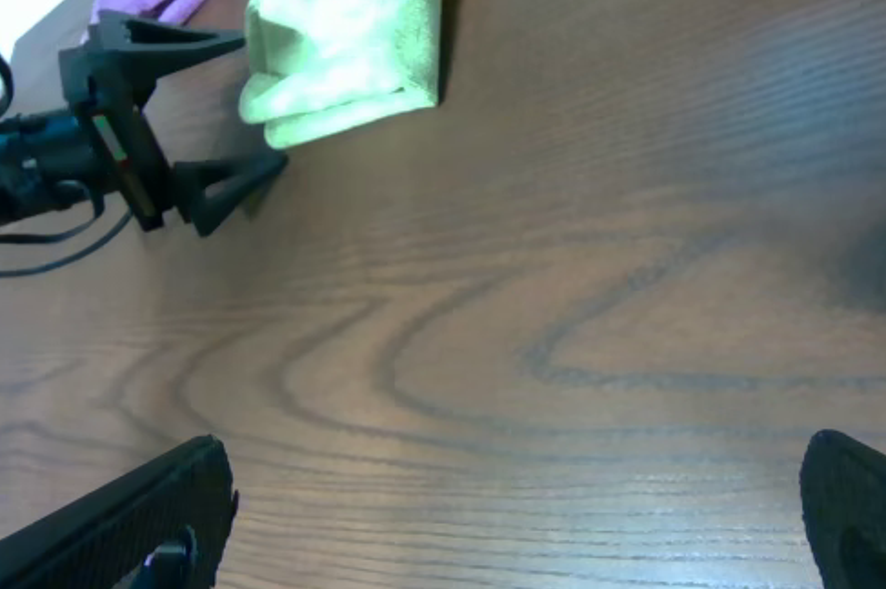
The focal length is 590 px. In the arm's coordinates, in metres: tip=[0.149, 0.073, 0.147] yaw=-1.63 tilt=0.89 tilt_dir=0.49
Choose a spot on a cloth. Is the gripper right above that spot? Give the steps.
Cloth: at (342, 13)
Spot straight below the gripper: (731, 463)
Gap right in the picture ≈ -0.197 m
Gap up in the picture ≈ 0.262 m
Picture right, in the arm's axes = (cos(yaw), sin(yaw)) = (cos(-1.63), sin(-1.63)) = (-0.059, -0.998)
Picture up, in the arm's axes = (-sin(yaw), cos(yaw)) = (0.998, -0.059)
Move = gap right × picture right + gap up × picture up = -0.197 × (-0.059, -0.998) + 0.262 × (0.998, -0.059) = (0.273, 0.181) m
New position = tip + move = (0.149, 0.073) + (0.273, 0.181) = (0.422, 0.254) m
Distance to move = √(0.273² + 0.181²) = 0.328 m
Lined up (within 0.02 m)? 0.328 ≥ 0.02, so no
